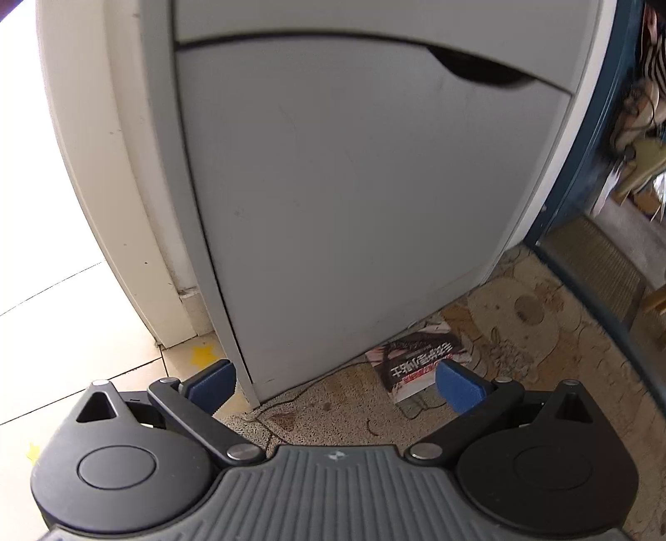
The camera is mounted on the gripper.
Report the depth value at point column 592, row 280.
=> Approximately 68.8 cm
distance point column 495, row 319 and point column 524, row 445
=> Approximately 53.1 cm
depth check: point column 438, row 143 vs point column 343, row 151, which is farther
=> Point column 438, row 143
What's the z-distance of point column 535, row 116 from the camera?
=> Approximately 25.9 cm
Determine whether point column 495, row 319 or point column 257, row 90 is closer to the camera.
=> Point column 257, row 90
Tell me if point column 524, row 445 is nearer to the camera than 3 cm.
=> No
